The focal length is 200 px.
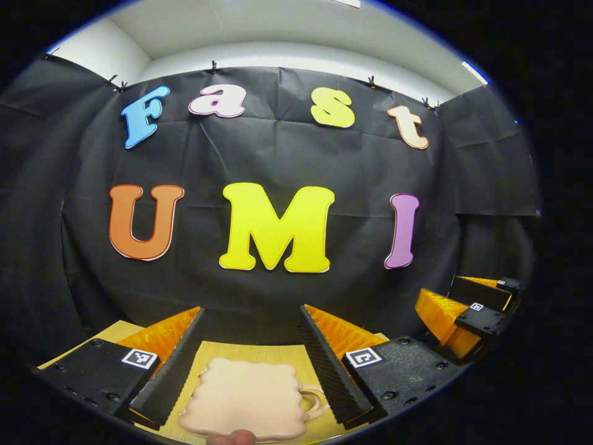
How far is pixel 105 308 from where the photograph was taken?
0.386 meters

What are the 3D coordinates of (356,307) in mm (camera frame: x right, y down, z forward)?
(216, 320, 590)

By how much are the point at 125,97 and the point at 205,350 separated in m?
1.243

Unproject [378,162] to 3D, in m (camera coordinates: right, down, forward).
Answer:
(0.309, -0.240, 0.642)

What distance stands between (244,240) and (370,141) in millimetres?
604

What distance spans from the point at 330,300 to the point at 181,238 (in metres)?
0.498

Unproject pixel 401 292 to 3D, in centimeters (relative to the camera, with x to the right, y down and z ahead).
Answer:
(42.3, 29.8, 64.3)

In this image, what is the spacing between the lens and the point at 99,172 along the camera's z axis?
411mm

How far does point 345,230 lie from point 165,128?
72.6cm

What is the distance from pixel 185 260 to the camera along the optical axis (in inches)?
19.02

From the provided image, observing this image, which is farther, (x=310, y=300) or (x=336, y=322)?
(x=310, y=300)

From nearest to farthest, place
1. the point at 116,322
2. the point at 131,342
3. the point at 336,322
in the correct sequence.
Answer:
the point at 131,342
the point at 336,322
the point at 116,322

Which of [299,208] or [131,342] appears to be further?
[299,208]

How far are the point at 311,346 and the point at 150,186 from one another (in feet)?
2.101

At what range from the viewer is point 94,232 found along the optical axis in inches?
15.51

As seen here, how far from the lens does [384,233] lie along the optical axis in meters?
0.618

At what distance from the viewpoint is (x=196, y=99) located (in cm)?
52.7

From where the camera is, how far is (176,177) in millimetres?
504

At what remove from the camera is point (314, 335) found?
102 mm

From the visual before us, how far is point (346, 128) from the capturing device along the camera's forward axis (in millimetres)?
636

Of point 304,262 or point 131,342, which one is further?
point 304,262

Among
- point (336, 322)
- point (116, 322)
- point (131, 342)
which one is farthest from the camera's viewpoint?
point (116, 322)

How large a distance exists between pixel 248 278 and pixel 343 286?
29.5cm
